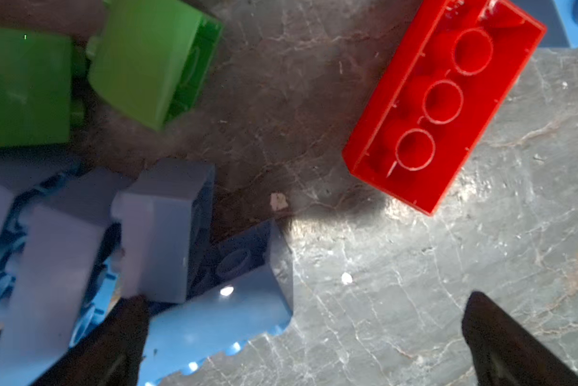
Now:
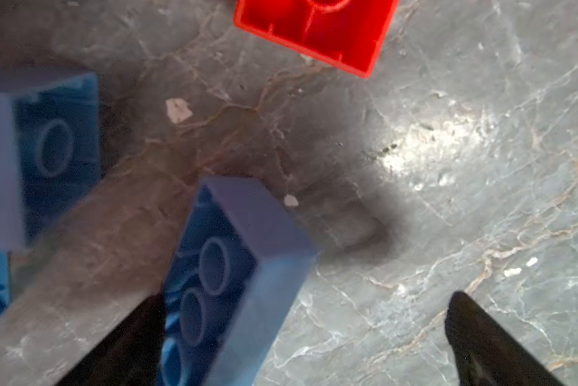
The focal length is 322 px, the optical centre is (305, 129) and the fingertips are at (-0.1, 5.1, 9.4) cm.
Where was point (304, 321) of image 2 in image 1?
[339, 375]
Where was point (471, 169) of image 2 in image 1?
[487, 273]
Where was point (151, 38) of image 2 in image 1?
[272, 151]
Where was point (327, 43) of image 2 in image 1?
[407, 191]
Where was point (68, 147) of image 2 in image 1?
[198, 220]
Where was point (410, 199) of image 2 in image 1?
[437, 289]
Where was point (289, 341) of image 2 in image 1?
out of view
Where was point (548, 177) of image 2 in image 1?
[545, 287]
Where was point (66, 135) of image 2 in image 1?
[198, 213]
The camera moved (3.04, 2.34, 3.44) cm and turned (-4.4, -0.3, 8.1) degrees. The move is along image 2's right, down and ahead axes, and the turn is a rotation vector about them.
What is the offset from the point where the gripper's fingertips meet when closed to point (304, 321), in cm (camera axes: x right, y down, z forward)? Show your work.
In image 1: (339, 375)
Lens distortion: small
Corrected for the turn = (339, 375) rotated by (4.4, 0.3, -8.1) degrees = (370, 331)
Disparity in x = 370 - 304 = 66 px
Pixels from centre = 370 - 305 = 65 px
Depth = (focal length * move right - pixels from centre * move ahead) / disparity = (322 * 3.04 - 65 * 3.44) / 66 = (978.88 - 223.6) / 66 = 755.28 / 66 = 11.4 cm
Right of the camera ~ 0.0 cm
Down from the camera ~ 6.4 cm
Offset = (right, down, depth) - fingertips = (0.0, 6.4, 11.4) - (-0.1, 5.1, 9.4) = (0.1, 1.3, 2.0) cm
Between the fingers? no
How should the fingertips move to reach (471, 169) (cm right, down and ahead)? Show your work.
In image 1: (487, 273)
Lens distortion: small, but non-square pixels can throw off triangulation
Estimated depth ~ 10.9 cm
Right of the camera = (x - centre x) * depth / focal length = (471 - 305) * 10.9 / 322 = 5.6 cm
Down from the camera = (y - centre y) * depth / focal length = (169 - 129) * 10.9 / 322 = 1.4 cm
Offset = (right, down, depth) - fingertips = (5.6, 1.4, 10.9) - (-0.1, 5.1, 9.4) = (5.7, -3.7, 1.5) cm
Between the fingers? no
